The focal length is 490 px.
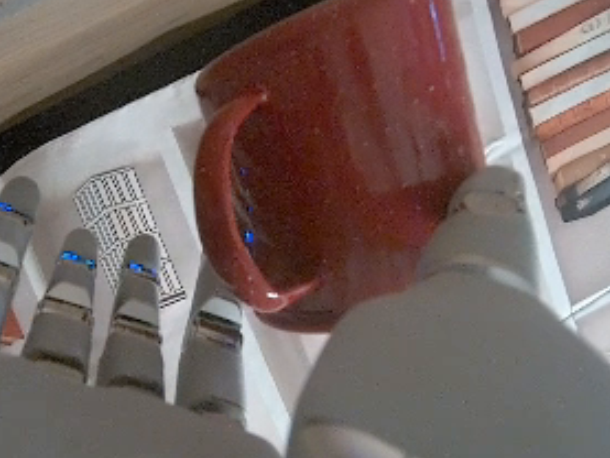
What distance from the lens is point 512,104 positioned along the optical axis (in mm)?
566

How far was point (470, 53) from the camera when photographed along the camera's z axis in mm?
541

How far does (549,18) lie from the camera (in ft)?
1.865

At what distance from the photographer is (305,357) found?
0.527 m

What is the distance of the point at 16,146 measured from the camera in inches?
17.87

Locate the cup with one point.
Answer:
(344, 126)

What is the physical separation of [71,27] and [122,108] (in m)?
0.128

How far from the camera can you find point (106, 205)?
443mm

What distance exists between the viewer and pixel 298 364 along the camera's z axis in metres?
0.525

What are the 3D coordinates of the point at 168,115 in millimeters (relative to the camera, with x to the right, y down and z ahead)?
(-130, -98, 449)

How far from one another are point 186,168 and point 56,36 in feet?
0.556

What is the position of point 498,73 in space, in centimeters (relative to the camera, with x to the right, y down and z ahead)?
(18.8, -14.2, 55.6)

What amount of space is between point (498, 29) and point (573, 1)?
82 mm

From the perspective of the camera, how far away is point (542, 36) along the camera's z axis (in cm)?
56.9
